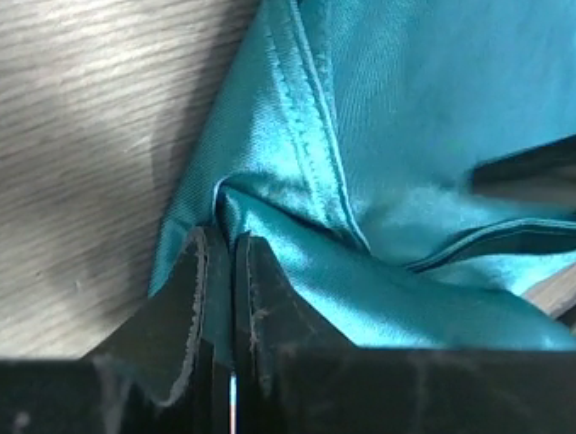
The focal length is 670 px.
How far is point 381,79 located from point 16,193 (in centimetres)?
9.9

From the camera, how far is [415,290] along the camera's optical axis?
216mm

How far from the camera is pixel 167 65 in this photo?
0.130 metres

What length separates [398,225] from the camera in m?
0.214

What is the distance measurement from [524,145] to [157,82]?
15.5 cm

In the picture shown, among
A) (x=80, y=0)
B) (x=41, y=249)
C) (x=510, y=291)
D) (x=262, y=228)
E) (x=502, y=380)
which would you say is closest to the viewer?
(x=502, y=380)

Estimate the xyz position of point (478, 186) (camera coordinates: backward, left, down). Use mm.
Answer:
(-220, -61, -10)

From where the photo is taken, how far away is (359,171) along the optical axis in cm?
18.8

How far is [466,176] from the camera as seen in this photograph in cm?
22.4

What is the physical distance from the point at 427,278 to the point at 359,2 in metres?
0.107

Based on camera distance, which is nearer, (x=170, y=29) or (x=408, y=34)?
(x=170, y=29)

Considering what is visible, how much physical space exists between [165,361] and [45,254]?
6.7cm

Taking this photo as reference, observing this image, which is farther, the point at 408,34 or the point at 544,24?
the point at 544,24

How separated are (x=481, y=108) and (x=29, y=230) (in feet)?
0.478

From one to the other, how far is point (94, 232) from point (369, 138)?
8.2cm

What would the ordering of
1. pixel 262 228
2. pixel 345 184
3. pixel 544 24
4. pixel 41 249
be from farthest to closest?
pixel 544 24 > pixel 345 184 > pixel 262 228 > pixel 41 249

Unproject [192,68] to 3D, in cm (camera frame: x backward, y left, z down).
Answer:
(-13.5, 2.0, -3.1)

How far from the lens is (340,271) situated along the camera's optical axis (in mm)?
188

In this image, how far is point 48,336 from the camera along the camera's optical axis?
0.145 m

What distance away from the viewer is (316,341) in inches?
3.40

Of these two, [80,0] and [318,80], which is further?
[318,80]

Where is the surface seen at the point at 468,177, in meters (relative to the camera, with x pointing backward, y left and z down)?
(-0.224, -0.059, -0.013)

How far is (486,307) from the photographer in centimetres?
23.9
